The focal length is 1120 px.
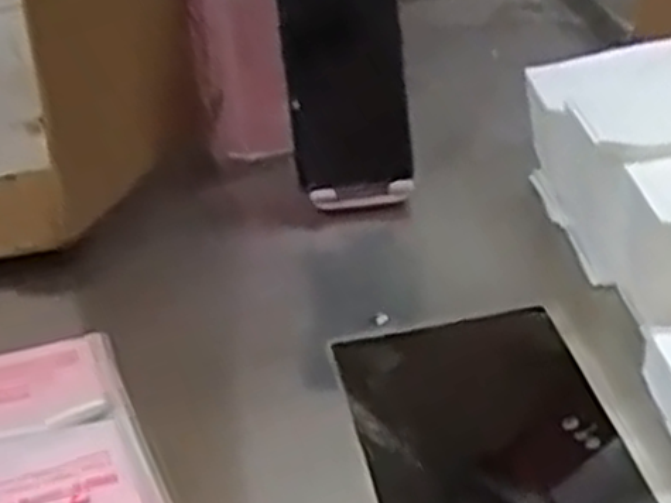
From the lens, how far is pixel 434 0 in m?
1.070

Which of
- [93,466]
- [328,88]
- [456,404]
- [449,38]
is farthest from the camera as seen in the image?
[449,38]

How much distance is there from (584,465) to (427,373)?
13.6 cm

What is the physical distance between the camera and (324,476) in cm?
72.9

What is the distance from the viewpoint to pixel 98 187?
0.750 meters

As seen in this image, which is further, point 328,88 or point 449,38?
point 449,38

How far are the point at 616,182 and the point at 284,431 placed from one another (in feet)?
0.909

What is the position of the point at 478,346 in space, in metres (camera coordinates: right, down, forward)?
(0.083, 0.055, 0.648)

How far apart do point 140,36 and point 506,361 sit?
27.7cm

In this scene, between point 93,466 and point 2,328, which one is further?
point 2,328

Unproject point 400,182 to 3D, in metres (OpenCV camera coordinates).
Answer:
(0.042, -0.044, 0.723)

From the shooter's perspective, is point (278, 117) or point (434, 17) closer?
point (278, 117)

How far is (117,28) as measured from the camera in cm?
53.8

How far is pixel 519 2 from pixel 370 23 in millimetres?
327

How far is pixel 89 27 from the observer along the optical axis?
0.528m

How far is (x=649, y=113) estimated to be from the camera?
2.041ft

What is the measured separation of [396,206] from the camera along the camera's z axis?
0.739 m

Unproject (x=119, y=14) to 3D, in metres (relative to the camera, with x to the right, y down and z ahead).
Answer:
(-0.099, -0.109, 0.520)

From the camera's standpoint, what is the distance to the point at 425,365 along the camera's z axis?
2.137 feet

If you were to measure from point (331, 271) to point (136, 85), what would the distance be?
17.5 cm

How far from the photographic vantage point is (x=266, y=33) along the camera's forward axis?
75.3cm

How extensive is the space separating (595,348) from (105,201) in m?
0.352

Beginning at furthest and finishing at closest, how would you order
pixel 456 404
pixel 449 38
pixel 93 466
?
pixel 449 38 → pixel 456 404 → pixel 93 466
